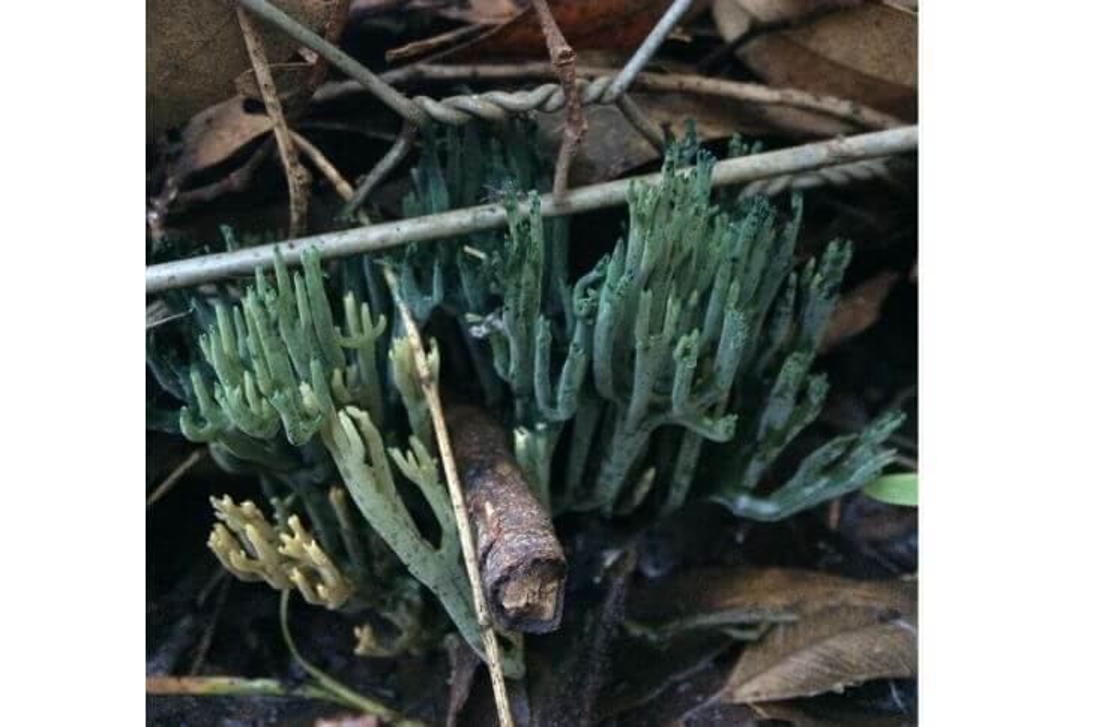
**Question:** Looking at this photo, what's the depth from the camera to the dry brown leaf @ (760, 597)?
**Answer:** Approximately 22.7 cm.

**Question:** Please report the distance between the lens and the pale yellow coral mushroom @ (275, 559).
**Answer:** Somewhere near 20.3 cm.

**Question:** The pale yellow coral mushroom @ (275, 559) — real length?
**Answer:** 1.9 cm end to end.

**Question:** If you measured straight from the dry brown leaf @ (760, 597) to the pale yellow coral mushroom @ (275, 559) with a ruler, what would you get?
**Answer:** Roughly 6.5 cm.

